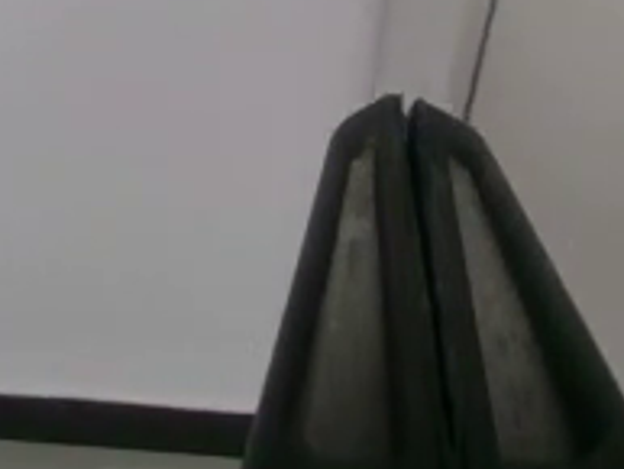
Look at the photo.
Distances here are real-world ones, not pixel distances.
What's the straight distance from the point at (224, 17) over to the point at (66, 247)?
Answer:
26.0 cm
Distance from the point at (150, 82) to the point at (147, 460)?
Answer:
43.3 cm
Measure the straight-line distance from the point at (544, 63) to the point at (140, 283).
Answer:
55.1 cm
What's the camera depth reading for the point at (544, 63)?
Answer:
41.0 cm
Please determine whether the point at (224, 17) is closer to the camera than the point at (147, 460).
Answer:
Yes
